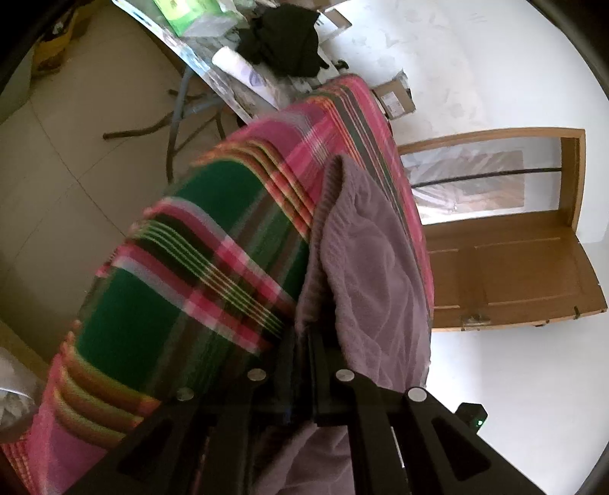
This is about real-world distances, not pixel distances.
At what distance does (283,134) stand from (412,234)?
0.40 meters

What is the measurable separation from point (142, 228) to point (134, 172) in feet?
2.55

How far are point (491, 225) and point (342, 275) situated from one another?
1.98 m

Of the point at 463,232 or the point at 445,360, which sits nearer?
the point at 445,360

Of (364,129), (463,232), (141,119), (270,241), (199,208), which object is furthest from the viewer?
(463,232)

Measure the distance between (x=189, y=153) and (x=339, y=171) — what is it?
817mm

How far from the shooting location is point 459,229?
158.0cm

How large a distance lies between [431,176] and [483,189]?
475 mm

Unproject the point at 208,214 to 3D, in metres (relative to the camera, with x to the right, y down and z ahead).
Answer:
(-0.041, -0.023, 0.095)

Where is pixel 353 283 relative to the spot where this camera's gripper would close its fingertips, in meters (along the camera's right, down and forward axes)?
(0.035, -0.023, 0.026)

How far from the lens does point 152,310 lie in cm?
7.2

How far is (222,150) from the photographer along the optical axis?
0.12m

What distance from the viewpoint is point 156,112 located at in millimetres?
628

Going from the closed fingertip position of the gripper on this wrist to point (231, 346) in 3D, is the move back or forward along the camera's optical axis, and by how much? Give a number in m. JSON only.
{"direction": "back", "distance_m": 0.032}

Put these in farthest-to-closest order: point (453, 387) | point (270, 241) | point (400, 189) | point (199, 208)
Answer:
point (453, 387) → point (400, 189) → point (270, 241) → point (199, 208)

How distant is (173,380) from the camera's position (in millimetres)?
73

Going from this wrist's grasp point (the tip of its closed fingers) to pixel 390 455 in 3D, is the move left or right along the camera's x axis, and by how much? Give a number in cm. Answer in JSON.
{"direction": "right", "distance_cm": 2.2}

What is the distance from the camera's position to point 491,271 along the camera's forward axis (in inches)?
45.36

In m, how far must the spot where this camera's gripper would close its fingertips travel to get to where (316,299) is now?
0.02

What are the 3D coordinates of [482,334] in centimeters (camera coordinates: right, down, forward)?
(118.7, 44.2, 115.5)

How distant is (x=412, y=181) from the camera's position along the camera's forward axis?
1.62 m

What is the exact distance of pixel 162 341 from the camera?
7.3 centimetres

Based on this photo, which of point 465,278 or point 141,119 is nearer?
point 141,119

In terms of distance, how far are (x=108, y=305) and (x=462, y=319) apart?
1435mm

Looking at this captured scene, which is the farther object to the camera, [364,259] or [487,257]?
[487,257]

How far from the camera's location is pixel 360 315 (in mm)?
155

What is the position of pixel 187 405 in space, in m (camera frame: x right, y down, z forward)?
(-0.038, 0.045, 0.060)
